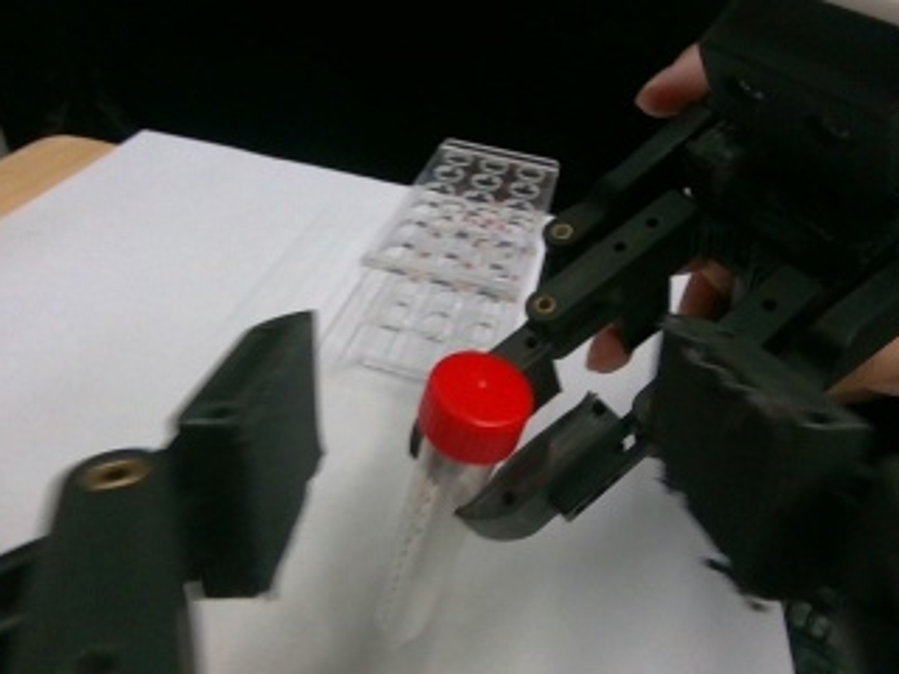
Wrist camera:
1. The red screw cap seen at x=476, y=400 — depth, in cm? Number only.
11.9
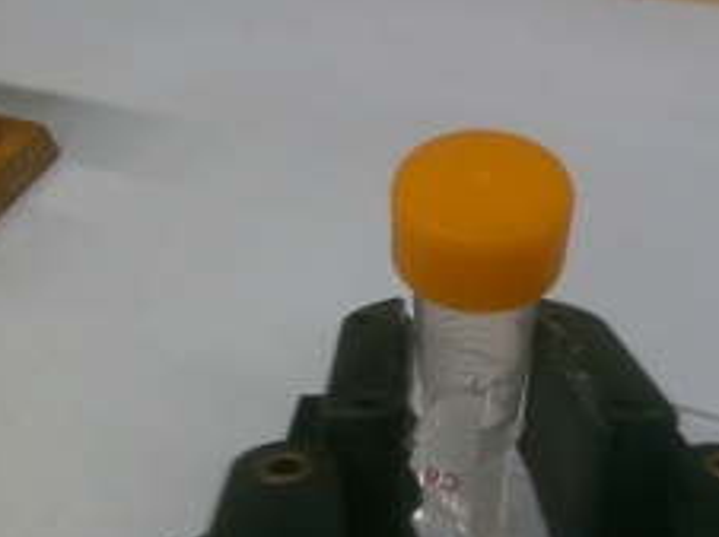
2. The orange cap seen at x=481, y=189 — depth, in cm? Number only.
6.5
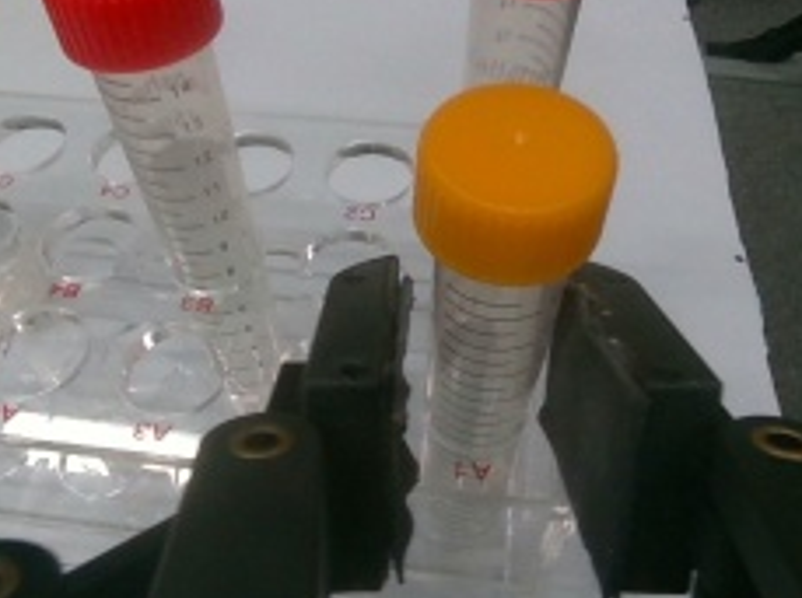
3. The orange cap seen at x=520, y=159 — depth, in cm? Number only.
6.4
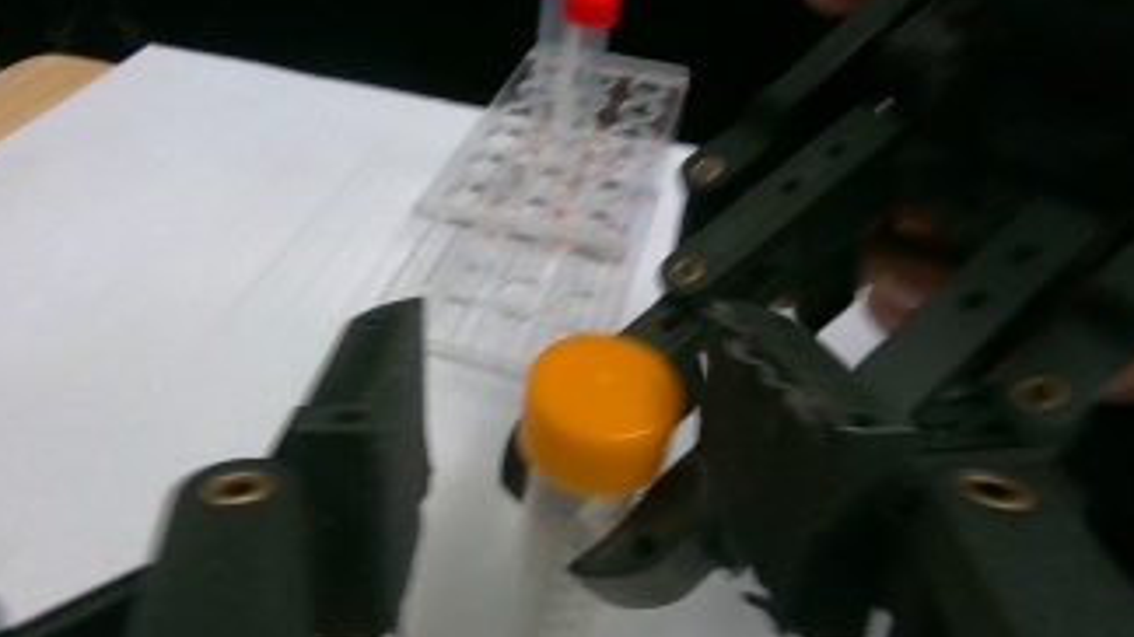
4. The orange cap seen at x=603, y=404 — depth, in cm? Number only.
9.8
